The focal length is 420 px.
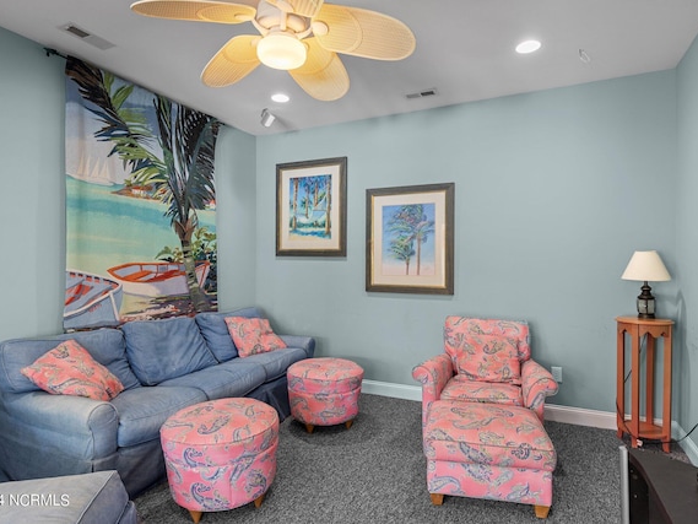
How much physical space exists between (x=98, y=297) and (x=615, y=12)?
370cm

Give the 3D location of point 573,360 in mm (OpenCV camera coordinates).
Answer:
(1768, 773, 3287)

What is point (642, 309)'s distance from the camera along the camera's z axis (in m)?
2.90

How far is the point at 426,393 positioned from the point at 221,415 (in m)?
1.28

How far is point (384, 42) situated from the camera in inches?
72.5

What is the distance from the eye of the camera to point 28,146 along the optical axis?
8.73 feet

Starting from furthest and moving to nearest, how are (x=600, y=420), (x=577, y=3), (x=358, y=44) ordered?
(x=600, y=420) → (x=577, y=3) → (x=358, y=44)

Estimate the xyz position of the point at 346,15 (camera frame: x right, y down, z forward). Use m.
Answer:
(-0.01, -1.01, 1.72)

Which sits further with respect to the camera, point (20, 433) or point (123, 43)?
point (123, 43)

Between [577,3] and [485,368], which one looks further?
[485,368]

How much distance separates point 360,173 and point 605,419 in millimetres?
2901

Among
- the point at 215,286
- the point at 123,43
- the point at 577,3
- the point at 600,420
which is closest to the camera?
the point at 577,3

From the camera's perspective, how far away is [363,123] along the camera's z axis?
13.3ft

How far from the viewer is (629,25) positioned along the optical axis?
95.6 inches

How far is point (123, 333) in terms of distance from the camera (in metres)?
3.00

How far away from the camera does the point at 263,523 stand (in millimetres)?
2050

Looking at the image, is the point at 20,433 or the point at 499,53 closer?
the point at 20,433

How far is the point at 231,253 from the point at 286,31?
111 inches

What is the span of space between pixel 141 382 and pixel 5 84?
2.04m

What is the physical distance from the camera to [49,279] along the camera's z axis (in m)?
2.77

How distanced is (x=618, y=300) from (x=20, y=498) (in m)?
3.62

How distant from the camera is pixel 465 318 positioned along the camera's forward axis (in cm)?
340

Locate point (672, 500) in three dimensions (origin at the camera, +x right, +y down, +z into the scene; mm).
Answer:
(1008, 740, 1297)
